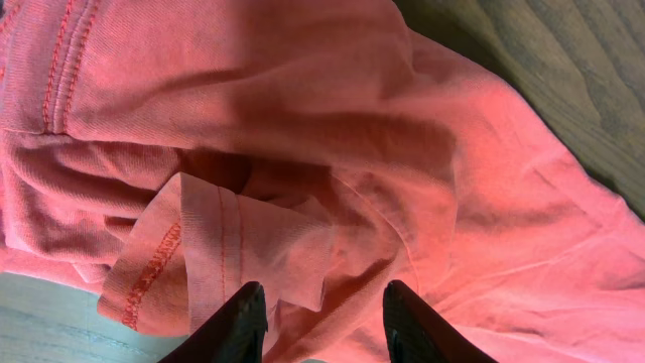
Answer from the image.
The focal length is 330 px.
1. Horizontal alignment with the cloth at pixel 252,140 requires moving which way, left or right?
left
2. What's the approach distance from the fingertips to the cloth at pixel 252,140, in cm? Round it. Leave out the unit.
7
